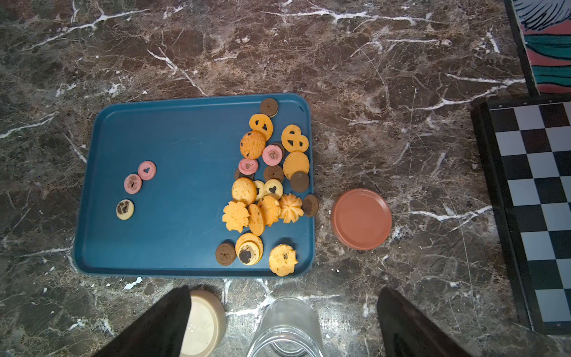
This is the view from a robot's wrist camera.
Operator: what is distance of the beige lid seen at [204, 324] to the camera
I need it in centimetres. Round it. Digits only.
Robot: 28
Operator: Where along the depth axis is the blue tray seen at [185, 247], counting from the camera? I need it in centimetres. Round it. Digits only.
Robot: 31
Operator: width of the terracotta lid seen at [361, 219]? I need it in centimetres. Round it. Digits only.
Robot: 8
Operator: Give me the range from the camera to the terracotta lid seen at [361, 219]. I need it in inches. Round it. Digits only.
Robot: 11
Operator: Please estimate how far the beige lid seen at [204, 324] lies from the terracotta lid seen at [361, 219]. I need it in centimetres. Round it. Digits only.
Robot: 26
